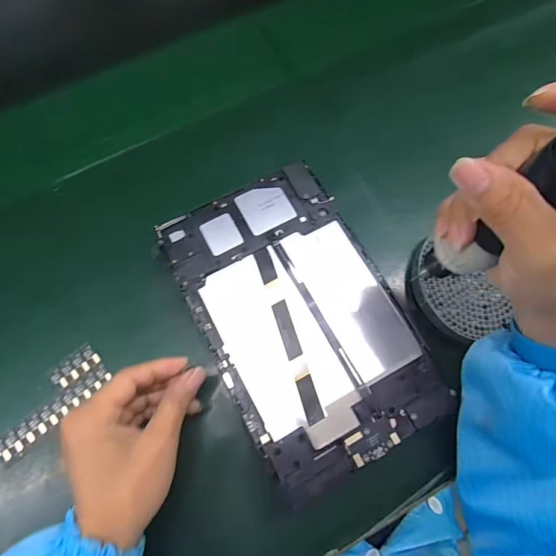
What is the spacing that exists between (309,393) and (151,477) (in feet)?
0.398

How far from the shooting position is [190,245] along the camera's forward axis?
0.327 meters

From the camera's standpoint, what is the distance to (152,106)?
1.345 feet

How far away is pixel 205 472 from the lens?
312 mm

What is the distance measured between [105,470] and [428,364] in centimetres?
23.5

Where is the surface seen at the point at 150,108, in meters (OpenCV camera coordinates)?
(-0.135, -0.179, 0.409)

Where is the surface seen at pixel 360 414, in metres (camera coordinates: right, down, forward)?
(0.062, 0.102, 0.290)

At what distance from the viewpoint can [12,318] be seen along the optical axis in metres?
0.359

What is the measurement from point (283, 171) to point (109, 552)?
0.299 m

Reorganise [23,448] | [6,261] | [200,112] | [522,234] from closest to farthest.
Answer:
[522,234]
[23,448]
[6,261]
[200,112]

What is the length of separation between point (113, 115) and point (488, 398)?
420 mm

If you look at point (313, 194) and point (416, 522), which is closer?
point (313, 194)

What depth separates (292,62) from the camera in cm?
44.3

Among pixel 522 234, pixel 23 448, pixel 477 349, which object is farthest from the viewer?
pixel 23 448

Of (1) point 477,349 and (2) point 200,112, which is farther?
(2) point 200,112

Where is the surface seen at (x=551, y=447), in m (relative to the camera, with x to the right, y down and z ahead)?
(0.150, 0.093, 0.213)

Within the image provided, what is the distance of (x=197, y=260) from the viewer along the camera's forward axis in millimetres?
321

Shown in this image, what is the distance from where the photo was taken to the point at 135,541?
228 mm

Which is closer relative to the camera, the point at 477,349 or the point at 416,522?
the point at 477,349

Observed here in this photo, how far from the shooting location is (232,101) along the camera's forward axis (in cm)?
42.1

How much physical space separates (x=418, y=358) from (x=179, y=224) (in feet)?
0.736

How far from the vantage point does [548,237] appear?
169mm

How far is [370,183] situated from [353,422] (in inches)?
8.47
